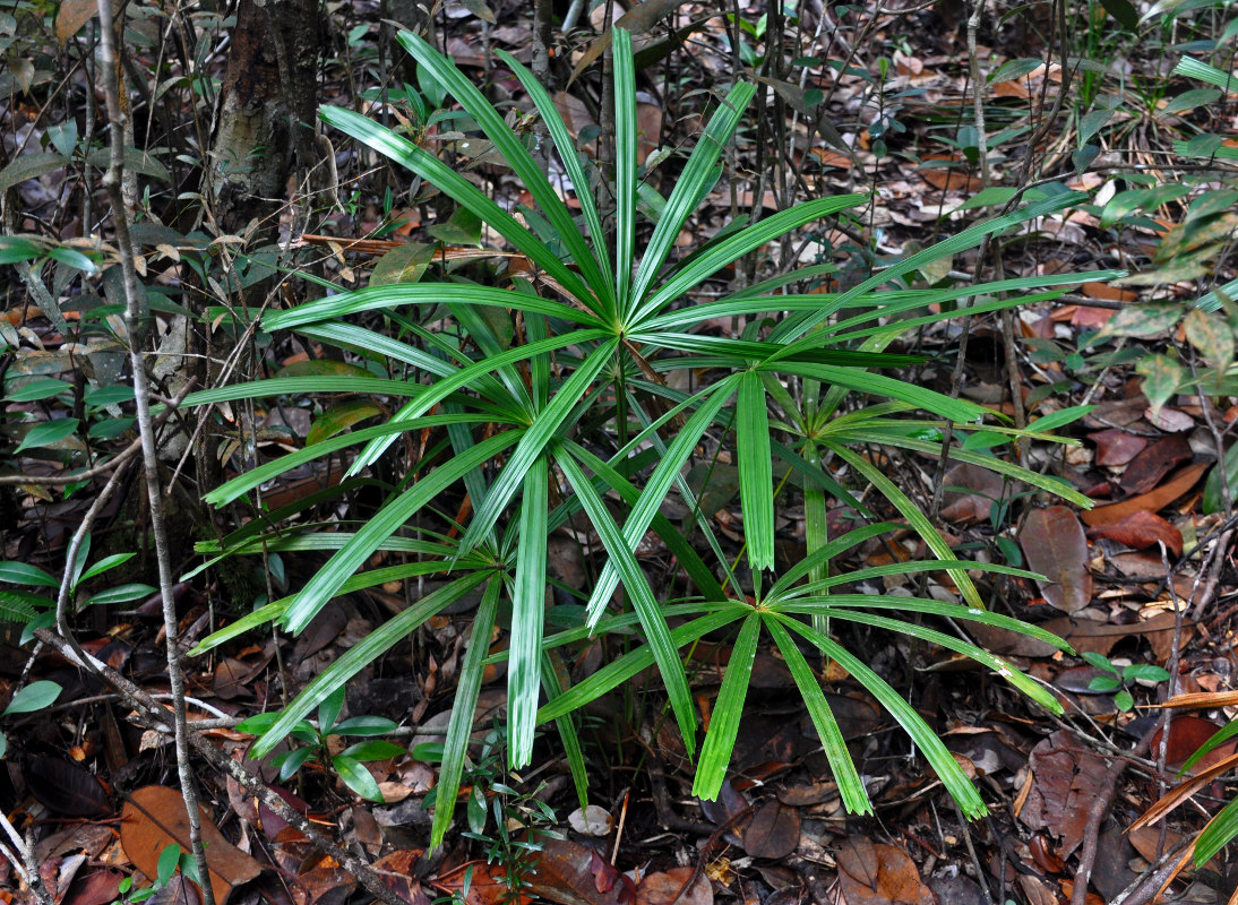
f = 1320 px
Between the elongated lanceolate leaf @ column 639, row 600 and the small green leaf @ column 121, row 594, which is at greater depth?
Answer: The small green leaf.
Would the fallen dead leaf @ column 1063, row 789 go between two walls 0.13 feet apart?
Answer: No.
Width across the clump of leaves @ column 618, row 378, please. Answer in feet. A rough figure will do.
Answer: 3 feet.
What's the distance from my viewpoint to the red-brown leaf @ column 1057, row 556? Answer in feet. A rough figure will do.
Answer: 5 feet.
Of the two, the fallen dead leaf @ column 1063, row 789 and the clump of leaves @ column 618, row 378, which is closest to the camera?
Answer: The clump of leaves.
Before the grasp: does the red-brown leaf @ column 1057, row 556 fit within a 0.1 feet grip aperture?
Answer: No.
